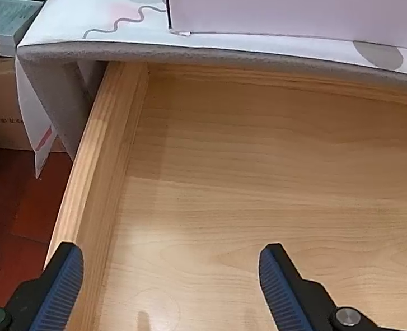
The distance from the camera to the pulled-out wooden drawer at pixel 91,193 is 20.2 cm.
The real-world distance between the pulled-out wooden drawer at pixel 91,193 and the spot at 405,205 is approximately 25.8 cm.
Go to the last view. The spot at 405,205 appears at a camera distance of 26.8 cm.
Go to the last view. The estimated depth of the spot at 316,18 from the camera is 15.6 cm.
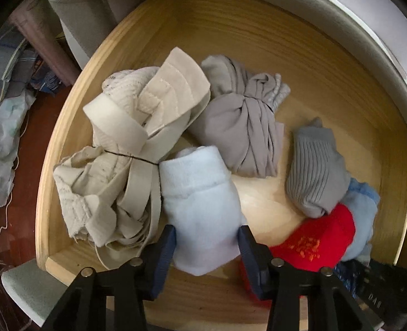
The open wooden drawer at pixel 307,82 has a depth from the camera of 18.5 cm.
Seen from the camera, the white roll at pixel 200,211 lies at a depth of 10.8 cm.
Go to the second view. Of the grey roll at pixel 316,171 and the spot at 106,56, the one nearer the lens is the spot at 106,56.
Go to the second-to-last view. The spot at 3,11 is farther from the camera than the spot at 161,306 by 27.7 cm.
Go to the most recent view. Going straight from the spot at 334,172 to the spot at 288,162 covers 5.2 cm.
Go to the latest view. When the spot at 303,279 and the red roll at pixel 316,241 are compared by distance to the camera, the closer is the spot at 303,279.
